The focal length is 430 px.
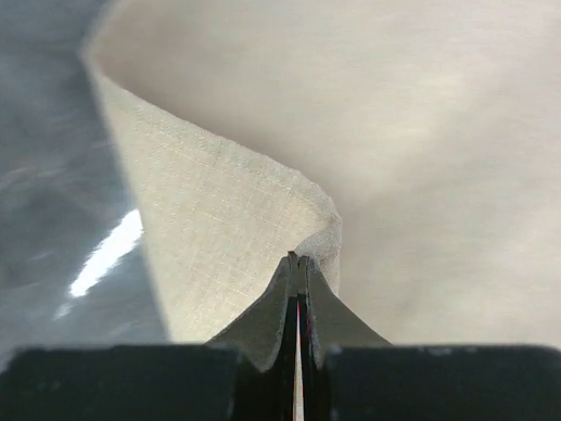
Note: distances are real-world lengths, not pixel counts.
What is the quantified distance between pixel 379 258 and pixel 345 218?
0.027 metres

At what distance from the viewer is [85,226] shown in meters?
0.212

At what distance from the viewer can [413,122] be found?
0.212m

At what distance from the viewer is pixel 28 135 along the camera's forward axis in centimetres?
21.0

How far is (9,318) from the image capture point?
0.212m

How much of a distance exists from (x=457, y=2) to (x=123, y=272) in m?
0.217

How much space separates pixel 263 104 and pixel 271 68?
0.060 ft

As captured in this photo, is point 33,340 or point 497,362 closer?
point 497,362

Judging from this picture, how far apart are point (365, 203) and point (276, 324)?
135 mm

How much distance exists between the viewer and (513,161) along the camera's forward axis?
0.700 ft

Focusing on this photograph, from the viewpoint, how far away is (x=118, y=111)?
8.08 inches

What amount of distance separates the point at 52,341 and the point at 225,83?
0.152 meters

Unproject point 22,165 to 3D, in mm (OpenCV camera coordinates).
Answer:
(-124, -22, 211)

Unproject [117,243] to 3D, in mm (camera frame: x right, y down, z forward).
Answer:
(-79, 16, 212)

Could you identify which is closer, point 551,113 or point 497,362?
point 497,362

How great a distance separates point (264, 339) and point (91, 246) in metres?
0.159

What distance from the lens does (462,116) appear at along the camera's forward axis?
21.2cm

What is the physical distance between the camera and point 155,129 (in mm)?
206

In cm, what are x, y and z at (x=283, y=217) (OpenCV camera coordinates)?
(0.2, 0.3, 20.0)

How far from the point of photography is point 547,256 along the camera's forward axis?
0.215m

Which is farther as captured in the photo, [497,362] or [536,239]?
[536,239]
